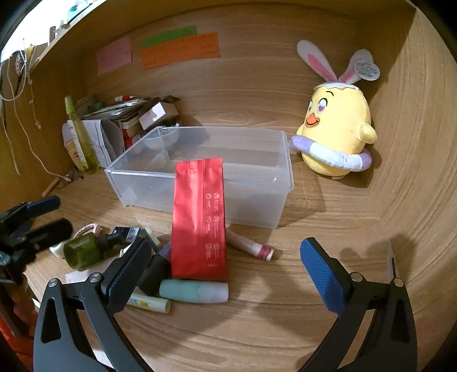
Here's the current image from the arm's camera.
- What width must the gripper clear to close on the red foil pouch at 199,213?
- 2.1 inches
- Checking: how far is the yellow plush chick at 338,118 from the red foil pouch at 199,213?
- 9.6 inches
